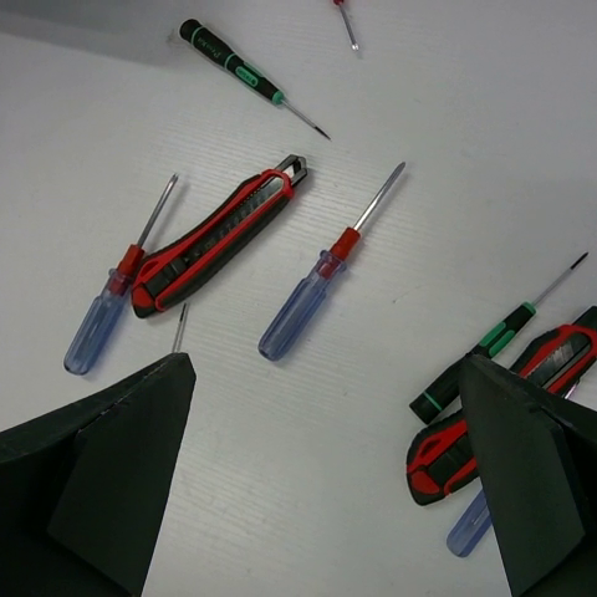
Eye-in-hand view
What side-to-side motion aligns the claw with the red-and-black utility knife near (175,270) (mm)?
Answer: Probably 103 millimeters left.
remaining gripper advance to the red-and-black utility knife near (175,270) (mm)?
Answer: It's 153 millimeters.
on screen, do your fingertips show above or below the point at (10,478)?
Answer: In the picture, the fingertips are above the point at (10,478).
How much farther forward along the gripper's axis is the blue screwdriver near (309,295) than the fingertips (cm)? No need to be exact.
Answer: 13 centimeters along the approach axis.
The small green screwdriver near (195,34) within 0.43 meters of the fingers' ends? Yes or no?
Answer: Yes.
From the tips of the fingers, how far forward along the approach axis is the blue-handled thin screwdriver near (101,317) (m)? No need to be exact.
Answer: 0.14 meters from the fingertips.
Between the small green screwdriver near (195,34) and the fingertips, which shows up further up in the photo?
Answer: In the photo, the small green screwdriver near (195,34) appears further up.
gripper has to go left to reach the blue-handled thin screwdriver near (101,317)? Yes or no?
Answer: Yes.
